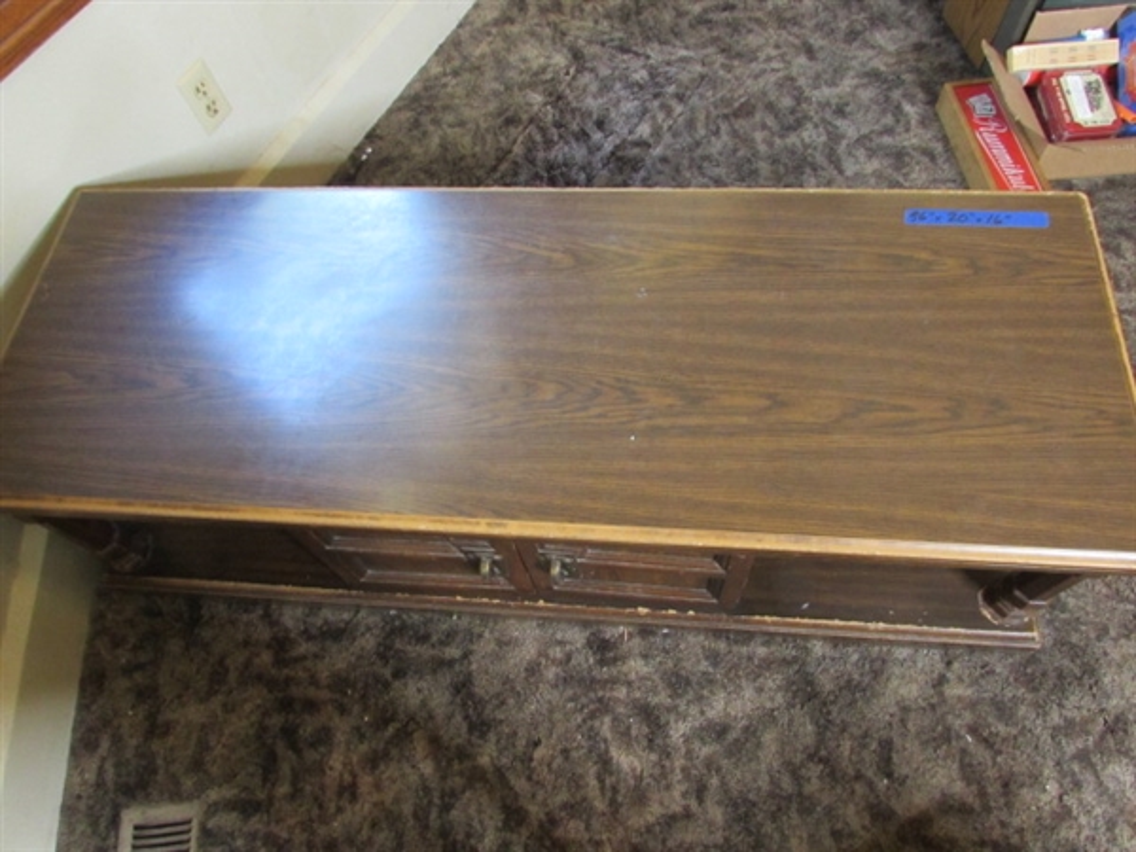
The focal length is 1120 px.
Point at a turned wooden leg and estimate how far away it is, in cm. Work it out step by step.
Position in the image: (1023, 595)
Endpoints: (981, 608), (1083, 576)
Apparent span = √((1083 − 981)² + (608 − 576)²) = 107 px
Physical span ≈ 15.2 cm
Depth = focal length × physical span / apparent span = 1120 × 15.2 / 107 = 159.1 cm
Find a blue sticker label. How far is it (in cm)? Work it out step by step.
Position in the image: (976, 218)
Endpoints: (904, 216), (1047, 218)
Apparent span = √((1047 − 904)² + (218 − 216)²) = 143 px
Physical span ≈ 19.9 cm
Depth = focal length × physical span / apparent span = 1120 × 19.9 / 143 = 155.9 cm
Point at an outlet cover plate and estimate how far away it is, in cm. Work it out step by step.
Position in the image: (205, 97)
Endpoints: (192, 67), (218, 125)
Apparent span = √((218 − 192)² + (125 − 67)²) = 64 px
Physical span ≈ 10.8 cm
Depth = focal length × physical span / apparent span = 1120 × 10.8 / 64 = 189.0 cm
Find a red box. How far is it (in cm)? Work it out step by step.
Position in the image: (1076, 106)
Endpoints: (1038, 84), (1119, 131)
Apparent span = √((1119 − 1038)² + (131 − 84)²) = 94 px
Physical span ≈ 17.1 cm
Depth = focal length × physical span / apparent span = 1120 × 17.1 / 94 = 203.7 cm
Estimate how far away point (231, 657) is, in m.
1.783
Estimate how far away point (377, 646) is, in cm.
178.1
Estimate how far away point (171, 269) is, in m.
1.612
